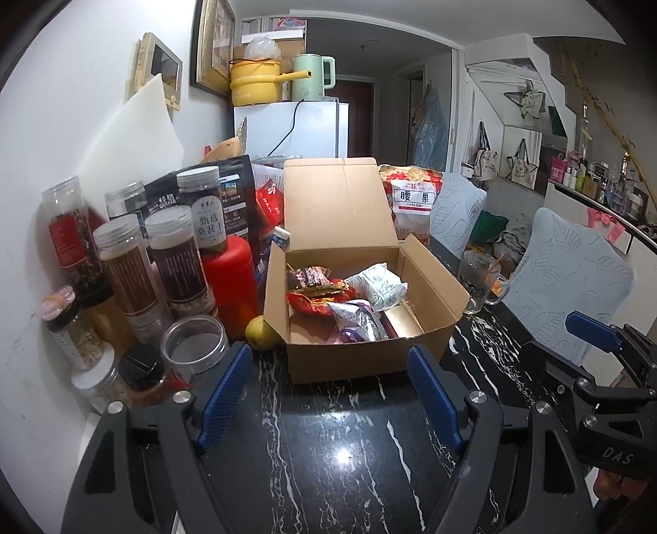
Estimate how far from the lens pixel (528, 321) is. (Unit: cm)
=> Pixel (528, 321) has a depth from the camera of 61.4 centimetres.
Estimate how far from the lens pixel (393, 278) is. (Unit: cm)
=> Pixel (393, 278) has a depth from the camera of 42.2 centimetres.
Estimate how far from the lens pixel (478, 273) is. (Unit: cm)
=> Pixel (478, 273) has a depth from the camera of 40.1 centimetres.
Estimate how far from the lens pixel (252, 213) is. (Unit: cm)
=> Pixel (252, 213) has a depth from the camera of 45.4 centimetres.
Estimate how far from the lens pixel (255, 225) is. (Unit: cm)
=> Pixel (255, 225) has a depth from the camera of 46.9 centimetres.
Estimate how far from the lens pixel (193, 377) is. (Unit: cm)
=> Pixel (193, 377) has a depth from the camera of 23.7 centimetres.
